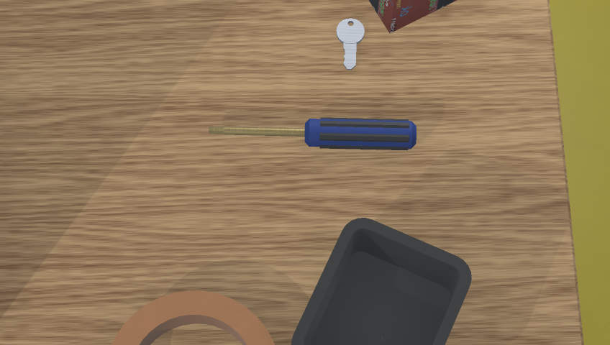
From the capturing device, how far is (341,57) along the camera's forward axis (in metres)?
0.859

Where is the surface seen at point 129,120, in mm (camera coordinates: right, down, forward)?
(-117, -35, 844)

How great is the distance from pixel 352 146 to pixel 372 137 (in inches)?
0.61

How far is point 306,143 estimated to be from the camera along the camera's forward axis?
32.62 inches

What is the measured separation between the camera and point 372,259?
80.7 centimetres

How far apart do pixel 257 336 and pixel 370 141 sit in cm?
14.9

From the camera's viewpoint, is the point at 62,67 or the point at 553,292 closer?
the point at 553,292

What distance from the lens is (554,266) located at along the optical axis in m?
0.808

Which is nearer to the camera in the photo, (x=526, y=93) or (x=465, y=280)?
(x=465, y=280)

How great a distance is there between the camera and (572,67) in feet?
5.429

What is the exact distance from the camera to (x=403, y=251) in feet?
2.533

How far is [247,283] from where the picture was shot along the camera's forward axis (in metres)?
0.805

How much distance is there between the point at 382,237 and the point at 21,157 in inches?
9.79

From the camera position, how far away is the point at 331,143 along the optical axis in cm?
82.3

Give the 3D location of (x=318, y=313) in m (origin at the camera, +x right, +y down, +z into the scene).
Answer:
(0.008, 0.084, 0.759)

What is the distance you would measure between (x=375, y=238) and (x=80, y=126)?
0.216 metres

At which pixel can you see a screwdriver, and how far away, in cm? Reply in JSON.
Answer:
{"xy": [341, 133], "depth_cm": 82.0}

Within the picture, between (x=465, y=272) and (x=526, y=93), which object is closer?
(x=465, y=272)
